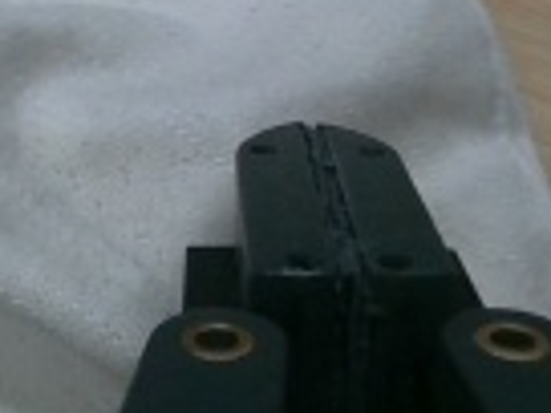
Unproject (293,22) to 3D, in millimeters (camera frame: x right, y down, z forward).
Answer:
(3, -34, 159)

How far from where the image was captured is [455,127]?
162 millimetres

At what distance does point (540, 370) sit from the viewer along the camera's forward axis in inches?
2.71

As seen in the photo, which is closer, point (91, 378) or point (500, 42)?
point (91, 378)

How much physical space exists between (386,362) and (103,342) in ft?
0.137

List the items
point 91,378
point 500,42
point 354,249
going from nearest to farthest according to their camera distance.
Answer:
point 354,249, point 91,378, point 500,42

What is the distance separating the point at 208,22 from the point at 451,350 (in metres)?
0.102

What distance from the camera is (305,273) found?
8.0 cm

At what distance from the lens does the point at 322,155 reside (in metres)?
0.108

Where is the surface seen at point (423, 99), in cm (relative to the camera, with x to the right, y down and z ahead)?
(2.6, -1.9, 15.9)

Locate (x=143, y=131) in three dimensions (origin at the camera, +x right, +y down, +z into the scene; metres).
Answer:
(-0.021, -0.012, 0.138)

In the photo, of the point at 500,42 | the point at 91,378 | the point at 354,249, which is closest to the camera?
the point at 354,249

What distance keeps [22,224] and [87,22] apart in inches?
2.09

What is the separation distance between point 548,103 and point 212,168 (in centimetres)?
7.9

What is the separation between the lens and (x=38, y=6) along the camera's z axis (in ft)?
0.516

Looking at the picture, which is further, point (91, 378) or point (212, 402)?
point (91, 378)

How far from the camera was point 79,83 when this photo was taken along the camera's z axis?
146 mm

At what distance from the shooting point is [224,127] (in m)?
0.141

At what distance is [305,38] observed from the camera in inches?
6.14

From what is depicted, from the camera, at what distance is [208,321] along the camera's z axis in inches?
2.95

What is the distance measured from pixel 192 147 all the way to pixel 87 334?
0.130 feet

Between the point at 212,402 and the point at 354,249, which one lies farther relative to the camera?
the point at 354,249
